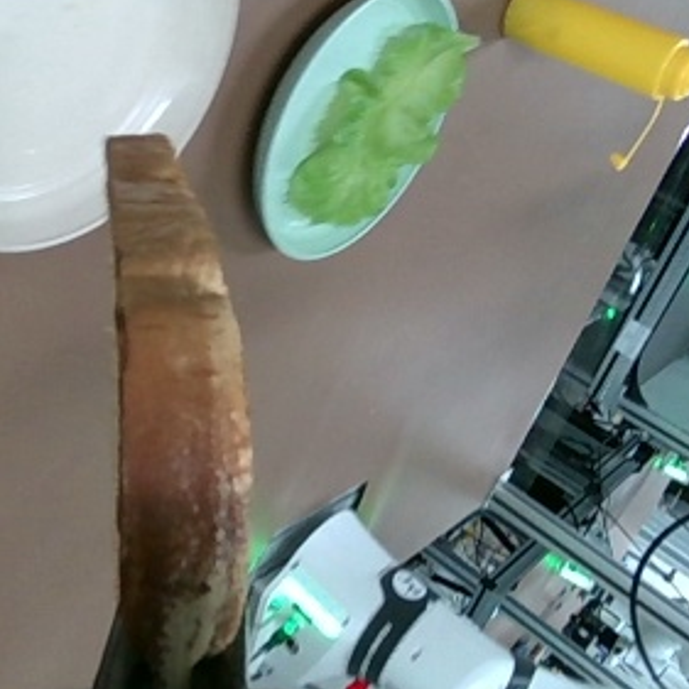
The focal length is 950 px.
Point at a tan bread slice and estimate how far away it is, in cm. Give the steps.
Location: (185, 491)
Edge pixels: (120, 489), (252, 485)
Apparent size = sqrt((252 - 120)^2 + (489 - 485)^2) = 132 px
Physical size: about 1.8 cm
Depth = focal length * physical size / apparent size = 950 * 1.8 / 132 = 13.0 cm
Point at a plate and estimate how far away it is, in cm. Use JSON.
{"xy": [52, 6], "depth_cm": 43.0}
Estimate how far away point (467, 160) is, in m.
0.890
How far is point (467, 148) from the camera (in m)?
0.877
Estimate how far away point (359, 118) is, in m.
0.662
